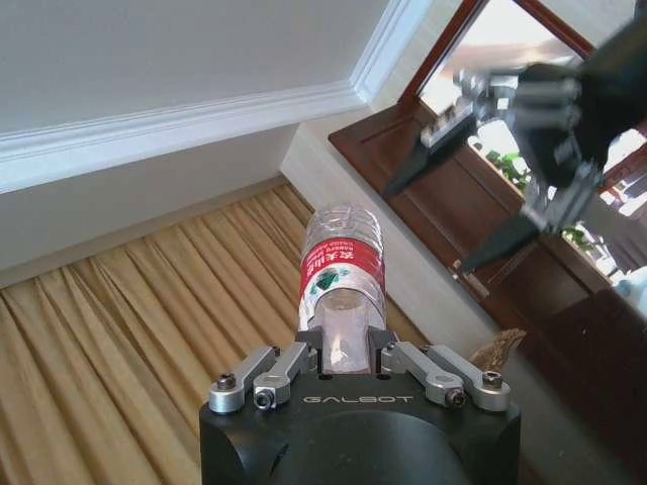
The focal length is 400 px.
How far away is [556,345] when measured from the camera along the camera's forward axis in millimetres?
2049

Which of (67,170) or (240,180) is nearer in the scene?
(67,170)

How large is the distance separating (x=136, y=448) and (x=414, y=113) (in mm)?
2503

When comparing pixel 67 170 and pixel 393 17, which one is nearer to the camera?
pixel 67 170

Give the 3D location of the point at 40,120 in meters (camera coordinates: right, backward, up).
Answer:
(-1.171, -1.629, 0.523)

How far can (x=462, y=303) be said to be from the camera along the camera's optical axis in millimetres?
2164

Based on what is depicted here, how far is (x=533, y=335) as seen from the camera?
2.008 m

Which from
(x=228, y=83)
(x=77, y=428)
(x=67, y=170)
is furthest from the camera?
(x=228, y=83)

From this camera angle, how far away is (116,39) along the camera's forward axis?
155.6 centimetres

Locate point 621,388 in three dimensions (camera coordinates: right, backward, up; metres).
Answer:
(1.525, -2.038, -0.727)

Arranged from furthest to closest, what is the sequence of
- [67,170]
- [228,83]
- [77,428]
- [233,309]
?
[233,309]
[228,83]
[77,428]
[67,170]

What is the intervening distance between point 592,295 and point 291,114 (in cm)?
209.1

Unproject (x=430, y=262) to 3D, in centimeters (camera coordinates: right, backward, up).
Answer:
(58.1, -220.9, -8.1)

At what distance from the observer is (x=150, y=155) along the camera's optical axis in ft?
6.137

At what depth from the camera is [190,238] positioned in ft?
8.792

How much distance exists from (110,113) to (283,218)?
1504mm

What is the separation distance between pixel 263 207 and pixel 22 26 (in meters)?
1.921

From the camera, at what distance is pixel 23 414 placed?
1.786 m

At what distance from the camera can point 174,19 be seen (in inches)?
64.72

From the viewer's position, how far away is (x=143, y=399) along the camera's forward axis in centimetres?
197.3

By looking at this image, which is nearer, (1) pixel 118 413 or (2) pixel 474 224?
(1) pixel 118 413

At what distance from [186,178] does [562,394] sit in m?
2.245

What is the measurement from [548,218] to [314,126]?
7.914 feet
